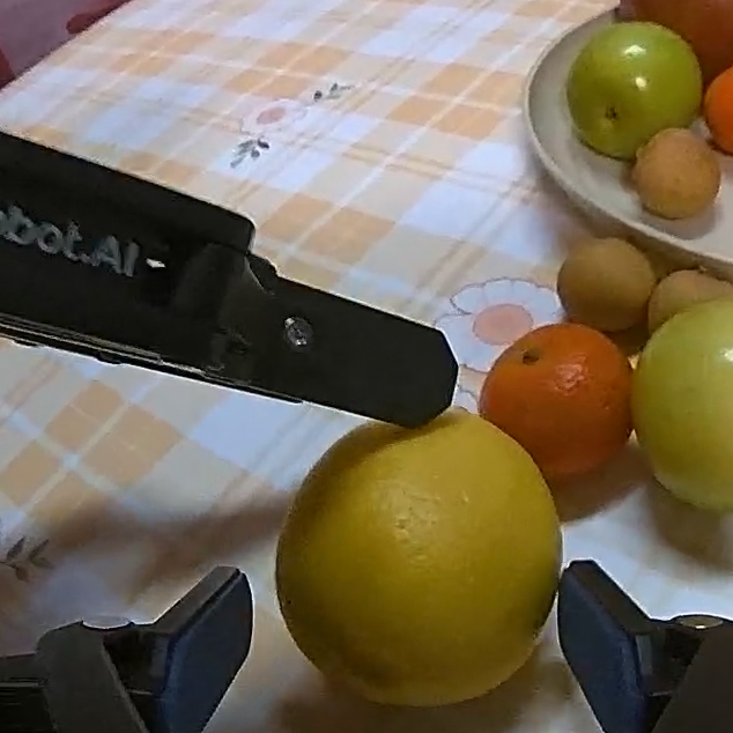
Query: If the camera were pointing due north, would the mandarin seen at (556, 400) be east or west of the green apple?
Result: west
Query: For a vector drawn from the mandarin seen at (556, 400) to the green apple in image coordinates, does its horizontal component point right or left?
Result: right
